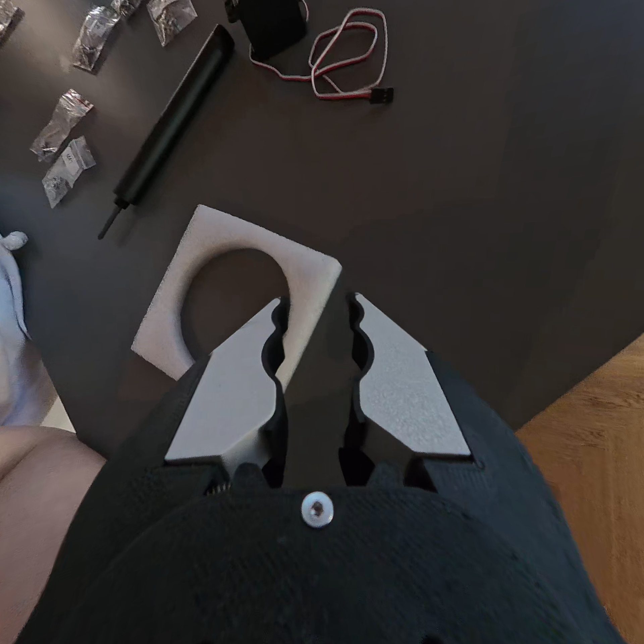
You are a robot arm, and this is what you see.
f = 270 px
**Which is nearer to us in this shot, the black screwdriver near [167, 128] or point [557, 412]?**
The black screwdriver near [167, 128]

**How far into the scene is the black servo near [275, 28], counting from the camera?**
19.1 cm

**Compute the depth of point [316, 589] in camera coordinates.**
4.1 cm

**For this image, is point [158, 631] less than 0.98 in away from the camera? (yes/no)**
No

